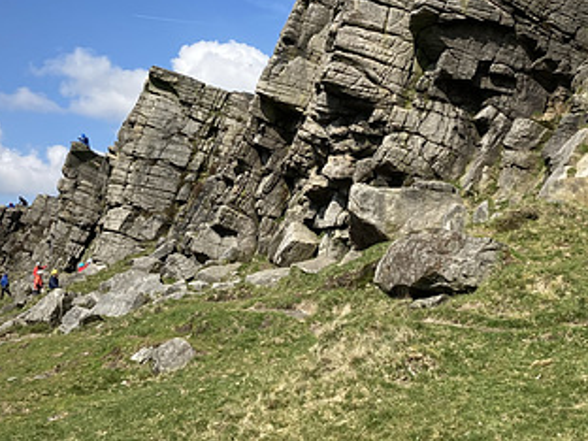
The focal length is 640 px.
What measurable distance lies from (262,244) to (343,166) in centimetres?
1374

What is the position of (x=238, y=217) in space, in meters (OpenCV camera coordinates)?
(-5.93, -0.49, 70.04)

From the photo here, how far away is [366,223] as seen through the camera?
149 feet

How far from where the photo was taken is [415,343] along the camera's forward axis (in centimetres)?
2479

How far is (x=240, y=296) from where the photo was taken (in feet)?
147

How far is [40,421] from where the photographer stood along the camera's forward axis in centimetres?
2779

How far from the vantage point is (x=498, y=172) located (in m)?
50.4

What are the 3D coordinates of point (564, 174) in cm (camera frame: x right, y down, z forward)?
(1781, -306, 4077)

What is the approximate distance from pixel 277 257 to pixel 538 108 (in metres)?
26.9

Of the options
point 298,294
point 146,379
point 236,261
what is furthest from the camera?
point 236,261

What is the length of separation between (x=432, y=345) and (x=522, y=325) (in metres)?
3.83

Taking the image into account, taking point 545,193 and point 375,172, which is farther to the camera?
point 375,172

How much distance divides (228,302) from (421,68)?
96.4ft

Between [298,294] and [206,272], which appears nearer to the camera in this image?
[298,294]

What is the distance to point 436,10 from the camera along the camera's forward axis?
53613mm

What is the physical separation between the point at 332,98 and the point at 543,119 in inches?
777

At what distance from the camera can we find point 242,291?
46.1 metres

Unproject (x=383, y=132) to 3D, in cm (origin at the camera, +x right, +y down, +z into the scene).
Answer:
(828, -814, 5768)

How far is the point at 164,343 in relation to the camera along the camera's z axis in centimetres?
3302

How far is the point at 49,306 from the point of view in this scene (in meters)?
52.3

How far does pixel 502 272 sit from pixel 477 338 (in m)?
5.89

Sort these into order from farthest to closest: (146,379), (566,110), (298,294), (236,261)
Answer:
(236,261) → (566,110) → (298,294) → (146,379)

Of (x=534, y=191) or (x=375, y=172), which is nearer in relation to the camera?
(x=534, y=191)
